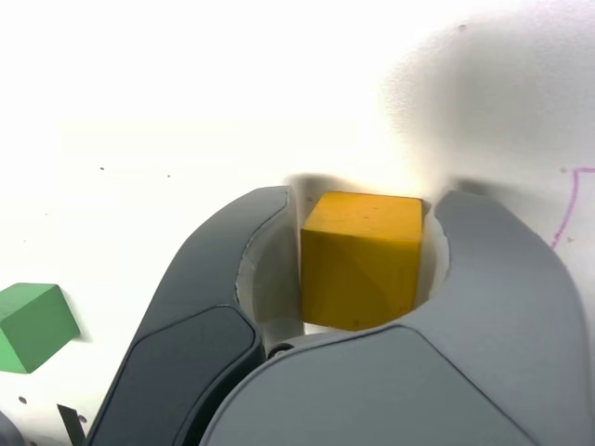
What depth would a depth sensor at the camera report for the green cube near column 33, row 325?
221 mm

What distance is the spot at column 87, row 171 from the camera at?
192 mm

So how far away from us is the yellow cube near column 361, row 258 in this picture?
123 mm

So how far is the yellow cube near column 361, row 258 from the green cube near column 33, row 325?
214 mm

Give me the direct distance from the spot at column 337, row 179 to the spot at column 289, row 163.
22 mm

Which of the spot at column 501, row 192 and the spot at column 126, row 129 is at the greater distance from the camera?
The spot at column 126, row 129

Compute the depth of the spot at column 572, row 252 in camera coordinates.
141 mm

